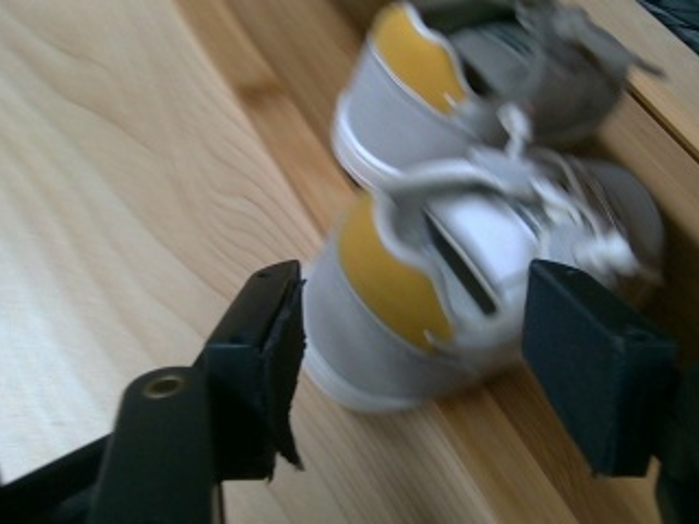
Query: Find the depth of the surface at (x=125, y=269). Report lengths in cm. No need to be exact.
Result: Approximately 18 centimeters.
Query: Find the depth of the surface at (x=145, y=230). Report lengths in cm. No need to be exact.
Result: Approximately 19 centimeters.
Query: Find the depth of the surface at (x=695, y=84). Report lengths in cm. No need to be exact.
Result: Approximately 29 centimeters.
Query: Find the depth of the surface at (x=5, y=219). Report lengths in cm. No need to be exact.
Result: Approximately 19 centimeters.
